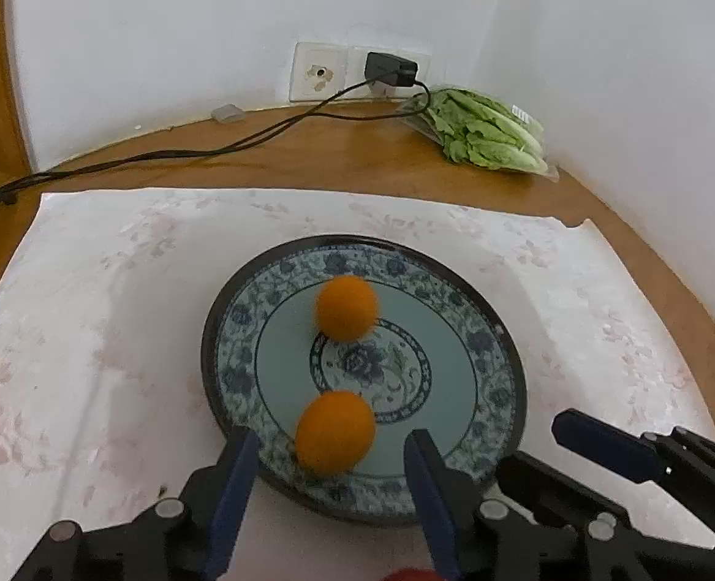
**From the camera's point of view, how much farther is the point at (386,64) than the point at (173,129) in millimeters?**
Roughly 92 millimetres.

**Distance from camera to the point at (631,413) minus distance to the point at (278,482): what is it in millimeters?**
Roughly 98 millimetres.

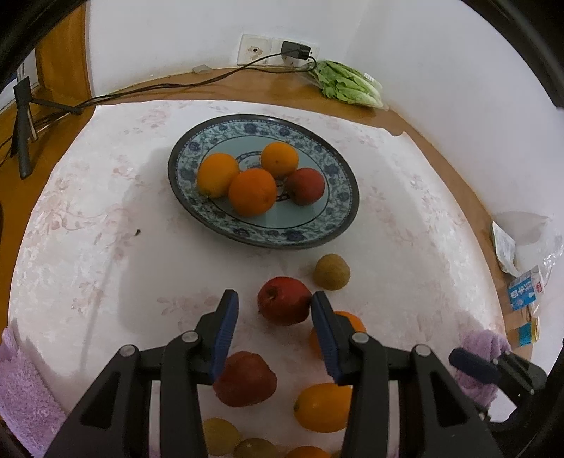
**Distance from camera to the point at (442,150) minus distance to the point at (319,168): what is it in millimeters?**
Roughly 234 millimetres.

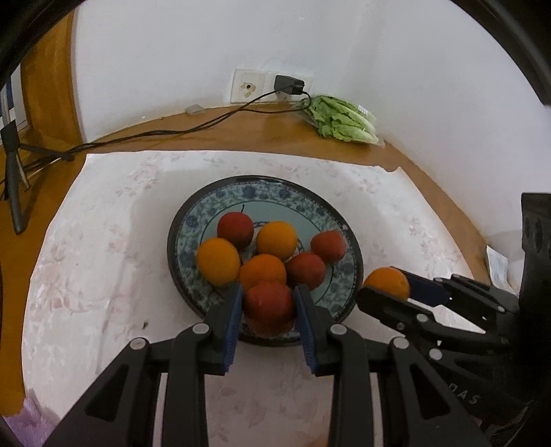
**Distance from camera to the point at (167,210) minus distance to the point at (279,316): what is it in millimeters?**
Roughly 92 millimetres.

